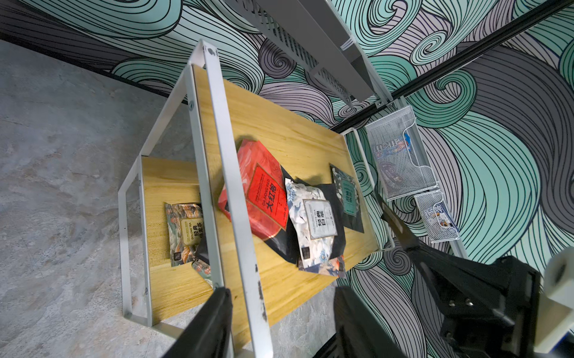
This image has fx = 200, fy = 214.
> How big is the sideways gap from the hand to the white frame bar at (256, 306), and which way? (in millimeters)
left: 15 mm
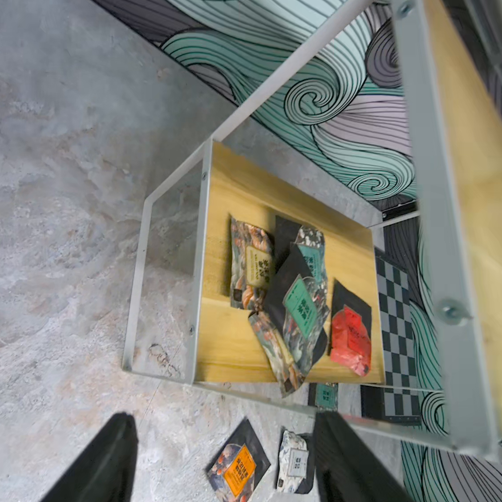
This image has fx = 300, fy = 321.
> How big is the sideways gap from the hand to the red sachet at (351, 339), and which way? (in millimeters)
right: 141 mm
